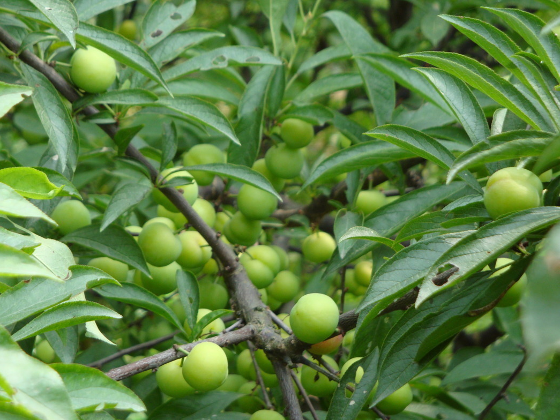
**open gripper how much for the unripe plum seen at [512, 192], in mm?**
30mm

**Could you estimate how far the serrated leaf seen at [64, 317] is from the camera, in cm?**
42.0cm

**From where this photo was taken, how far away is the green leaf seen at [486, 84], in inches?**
17.1in

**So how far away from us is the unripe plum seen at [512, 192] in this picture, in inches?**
16.2in

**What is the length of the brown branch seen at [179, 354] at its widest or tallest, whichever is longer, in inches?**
3.5in

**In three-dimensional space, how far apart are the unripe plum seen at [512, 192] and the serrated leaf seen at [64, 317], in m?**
0.231m

